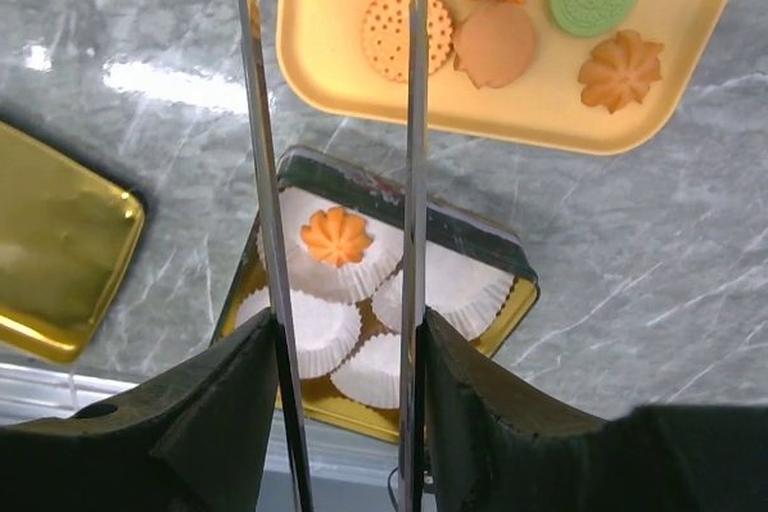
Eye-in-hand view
Panning which way, right or left, would bring the yellow tray at pixel (41, 231) through the centre of the view before it exits?
left
Would shifting the gripper slightly leftward, as seen by the camera, bring it nearer to the orange cookie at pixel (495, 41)?
no
Is the yellow tray at pixel (41, 231)'s pixel x-coordinate greater than half the image width?
no
